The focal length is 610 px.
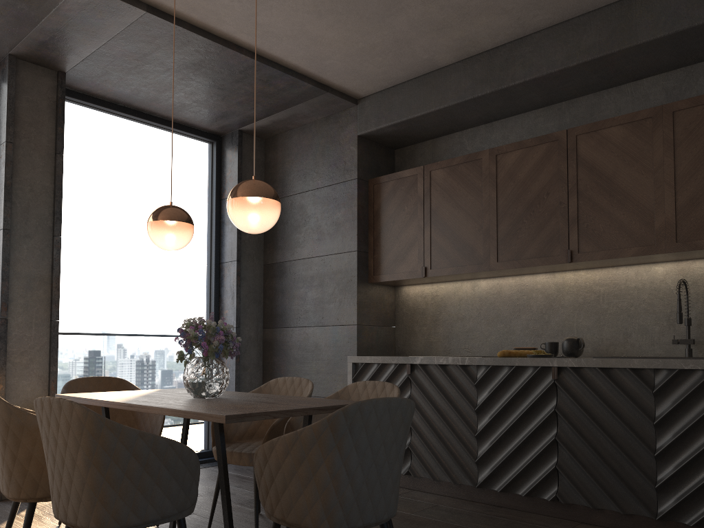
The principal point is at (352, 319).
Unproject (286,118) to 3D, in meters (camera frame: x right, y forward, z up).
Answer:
(-0.57, 5.27, 1.74)

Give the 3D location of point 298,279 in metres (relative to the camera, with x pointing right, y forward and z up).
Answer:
(-0.48, 5.39, 0.36)

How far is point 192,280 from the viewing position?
5468mm

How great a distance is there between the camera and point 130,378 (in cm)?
500

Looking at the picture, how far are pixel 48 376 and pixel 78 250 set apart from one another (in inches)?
40.8

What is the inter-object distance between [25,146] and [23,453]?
2.69m

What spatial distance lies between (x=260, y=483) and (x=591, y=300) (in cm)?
283

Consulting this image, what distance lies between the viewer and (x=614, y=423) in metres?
3.42

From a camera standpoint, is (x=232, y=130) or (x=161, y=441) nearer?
(x=161, y=441)

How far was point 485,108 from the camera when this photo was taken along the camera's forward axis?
4.42m

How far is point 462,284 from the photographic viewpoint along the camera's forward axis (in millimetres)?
4796

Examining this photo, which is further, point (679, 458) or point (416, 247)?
point (416, 247)

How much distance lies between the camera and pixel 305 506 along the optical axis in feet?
6.61

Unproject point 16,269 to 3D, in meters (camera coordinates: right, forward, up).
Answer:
(-2.29, 4.15, 0.35)

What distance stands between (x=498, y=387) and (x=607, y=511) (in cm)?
95

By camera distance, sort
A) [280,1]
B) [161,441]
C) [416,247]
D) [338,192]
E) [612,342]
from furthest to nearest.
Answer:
[338,192] → [416,247] → [612,342] → [280,1] → [161,441]

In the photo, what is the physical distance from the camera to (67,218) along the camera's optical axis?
4.67 metres

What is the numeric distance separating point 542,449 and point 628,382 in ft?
2.12

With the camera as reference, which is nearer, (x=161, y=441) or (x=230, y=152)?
(x=161, y=441)

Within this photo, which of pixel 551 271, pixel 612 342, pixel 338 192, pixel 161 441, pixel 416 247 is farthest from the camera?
pixel 338 192

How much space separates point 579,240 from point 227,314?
312 cm

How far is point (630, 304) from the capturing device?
3921mm

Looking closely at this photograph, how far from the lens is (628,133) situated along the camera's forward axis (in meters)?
3.64
